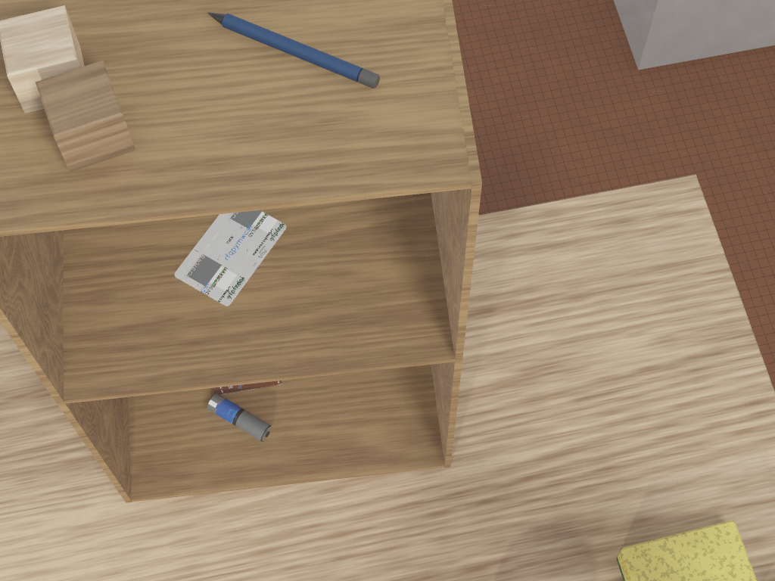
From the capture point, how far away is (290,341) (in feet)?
3.288

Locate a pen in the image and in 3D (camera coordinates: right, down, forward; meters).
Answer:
(297, 49), at (-0.055, -0.148, 0.783)

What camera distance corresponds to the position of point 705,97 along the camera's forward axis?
90.39 inches

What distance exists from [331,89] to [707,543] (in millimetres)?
624

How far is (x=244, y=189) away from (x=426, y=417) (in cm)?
55.5

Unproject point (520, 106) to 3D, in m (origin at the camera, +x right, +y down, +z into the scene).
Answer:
(0.238, -0.331, 2.292)

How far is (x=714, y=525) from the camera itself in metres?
1.183

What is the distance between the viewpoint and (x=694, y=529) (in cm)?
118.2

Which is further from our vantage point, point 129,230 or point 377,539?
point 377,539

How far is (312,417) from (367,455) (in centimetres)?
6.7

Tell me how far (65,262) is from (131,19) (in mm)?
291

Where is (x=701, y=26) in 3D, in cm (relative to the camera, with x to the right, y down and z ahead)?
(54.9, -46.3, 223.4)

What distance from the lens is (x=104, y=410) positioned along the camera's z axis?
3.750ft

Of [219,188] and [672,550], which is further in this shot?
[672,550]

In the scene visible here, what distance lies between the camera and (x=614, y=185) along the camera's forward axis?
7.282ft

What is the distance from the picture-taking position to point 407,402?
49.86 inches

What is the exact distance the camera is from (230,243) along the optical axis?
1.039 meters

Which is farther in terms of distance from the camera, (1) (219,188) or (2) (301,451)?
(2) (301,451)

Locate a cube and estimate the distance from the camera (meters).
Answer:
(38,51), 0.745 meters
